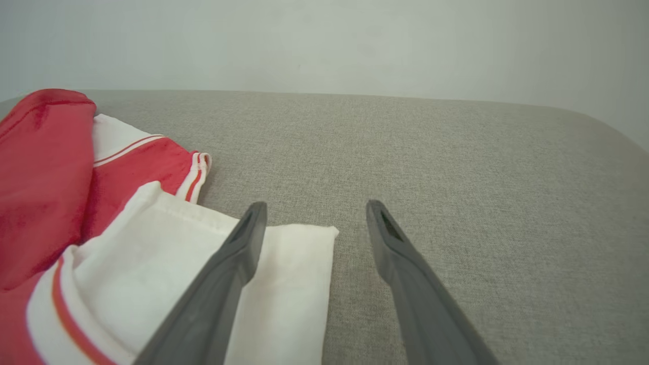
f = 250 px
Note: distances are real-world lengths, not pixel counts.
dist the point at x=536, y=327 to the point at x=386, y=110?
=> 9.9 inches.
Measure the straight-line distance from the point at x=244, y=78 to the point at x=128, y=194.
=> 16.5 inches.
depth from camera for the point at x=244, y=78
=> 20.2 inches.
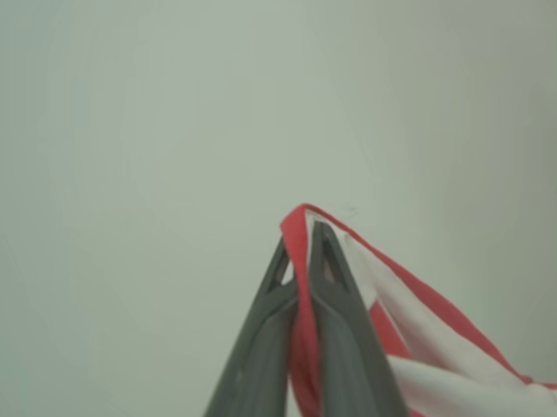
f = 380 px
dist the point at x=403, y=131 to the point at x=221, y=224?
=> 13.1 inches.
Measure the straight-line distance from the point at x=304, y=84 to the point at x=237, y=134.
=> 5.2 inches.
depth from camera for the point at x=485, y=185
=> 25.6 inches.
